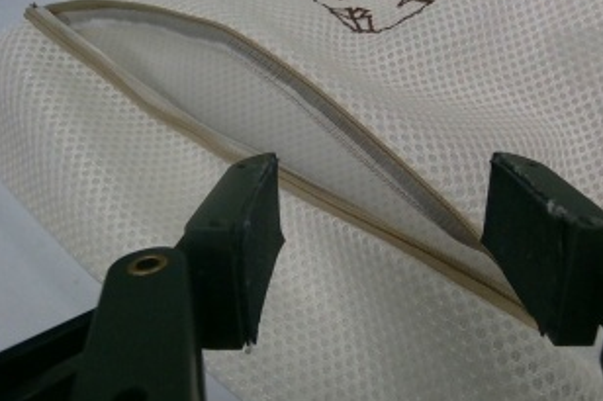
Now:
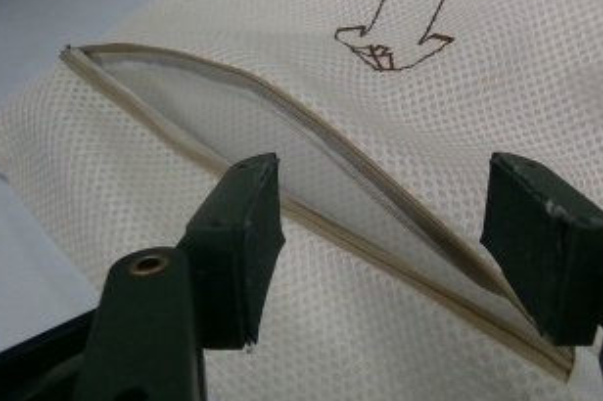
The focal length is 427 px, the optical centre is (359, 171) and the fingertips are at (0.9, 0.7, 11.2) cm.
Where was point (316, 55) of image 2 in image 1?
[293, 15]
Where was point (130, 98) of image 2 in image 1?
[100, 59]
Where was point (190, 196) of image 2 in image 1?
[166, 159]
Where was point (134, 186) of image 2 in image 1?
[106, 147]
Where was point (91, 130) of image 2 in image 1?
[59, 90]
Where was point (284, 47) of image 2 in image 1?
[261, 6]
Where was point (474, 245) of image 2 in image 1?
[462, 210]
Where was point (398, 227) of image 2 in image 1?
[386, 192]
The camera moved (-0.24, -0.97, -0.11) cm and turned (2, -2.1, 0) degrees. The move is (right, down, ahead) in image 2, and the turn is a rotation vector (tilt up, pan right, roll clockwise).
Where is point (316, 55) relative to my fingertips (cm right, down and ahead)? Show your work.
Same point in image 1: (293, 15)
Lens distortion: small
With the camera's turn undone = (293, 15) rotated by (-2, 2.1, 0) degrees = (310, 32)
Disparity in y = 32 - 55 = -23 px
Pixels from centre = 32 - 171 = -139 px
Depth = (focal length × move down - pixels from centre × move ahead) / disparity = (427 × (-0.97) - (-139) × (-0.11)) / (-23) = (-414.19 - 15.29) / (-23) = -429.48 / (-23) = 18.7 cm
Right of the camera = (x - centre x) × depth / focal length = (316 - 359) × 18.7 / 427 = -1.9 cm
Down from the camera = (y - centre y) × depth / focal length = (55 - 171) × 18.7 / 427 = -5.1 cm
Offset = (right, down, depth) - fingertips = (-1.9, -5.1, 18.7) - (0.9, 0.7, 11.2) = (-2.8, -5.8, 7.5) cm
Between the fingers? no
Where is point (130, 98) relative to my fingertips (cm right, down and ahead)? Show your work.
Same point in image 1: (100, 59)
Lens distortion: small
With the camera's turn undone = (100, 59) rotated by (-2, 2.1, 0) degrees = (123, 77)
Disparity in y = 77 - 98 = -21 px
Pixels from centre = 77 - 171 = -94 px
Depth = (focal length × move down - pixels from centre × move ahead) / disparity = (427 × (-0.97) - (-94) × (-0.11)) / (-21) = (-414.19 - 10.34) / (-21) = -424.53 / (-21) = 20.2 cm
Right of the camera = (x - centre x) × depth / focal length = (130 - 359) × 20.2 / 427 = -10.8 cm
Down from the camera = (y - centre y) × depth / focal length = (98 - 171) × 20.2 / 427 = -3.5 cm
Offset = (right, down, depth) - fingertips = (-10.8, -3.5, 20.2) - (0.9, 0.7, 11.2) = (-11.7, -4.2, 9.0) cm
Between the fingers? no
